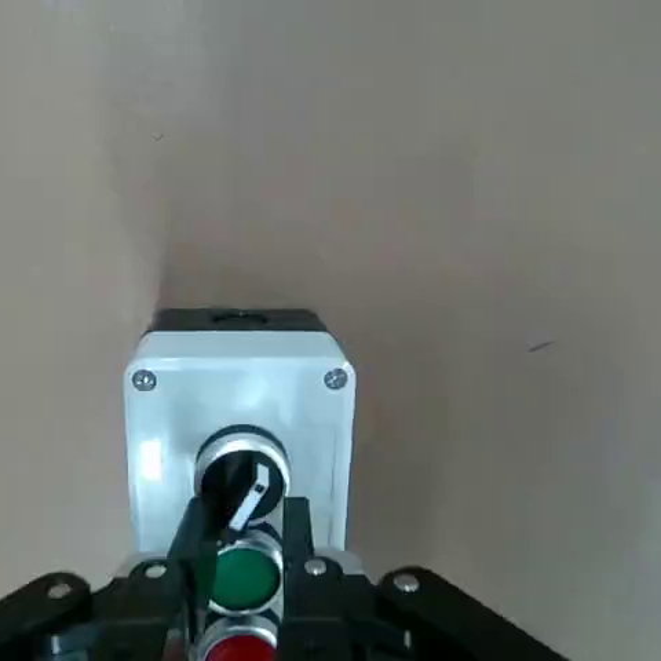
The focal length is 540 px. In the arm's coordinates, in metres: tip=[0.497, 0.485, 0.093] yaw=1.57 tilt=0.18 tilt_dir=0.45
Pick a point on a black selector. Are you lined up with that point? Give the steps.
Black selector: at (244, 484)
Going straight down, the gripper lands at: (254, 515)
Offset right in the picture ≈ -0.003 m
Offset up in the picture ≈ 0.012 m
Picture right, in the arm's axes = (cos(yaw), sin(yaw)) = (cos(1.57), sin(1.57)) = (0.001, 1.000)
Picture up, in the arm's axes = (-sin(yaw), cos(yaw)) = (-1.000, 0.001)
Move = offset right × picture right + offset up × picture up = -0.003 × (0.001, 1.000) + 0.012 × (-1.000, 0.001) = (-0.012, -0.003) m
Goal = tip + move = (0.497, 0.485) + (-0.012, -0.003) = (0.485, 0.482) m
Length of the move = √((-0.012)² + (-0.003)²) = 0.012 m
Lined up (within 0.02 m)? 0.012 < 0.02, so yes
